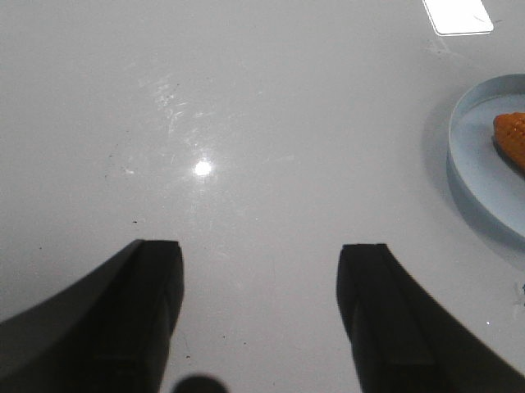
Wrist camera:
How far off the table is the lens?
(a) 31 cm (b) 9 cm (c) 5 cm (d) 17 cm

(a)

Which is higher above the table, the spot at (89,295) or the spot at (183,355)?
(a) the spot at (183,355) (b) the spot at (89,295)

(b)

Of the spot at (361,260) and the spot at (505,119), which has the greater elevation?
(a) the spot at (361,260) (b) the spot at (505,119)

(a)

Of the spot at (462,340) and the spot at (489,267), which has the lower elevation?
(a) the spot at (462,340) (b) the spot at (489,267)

(b)

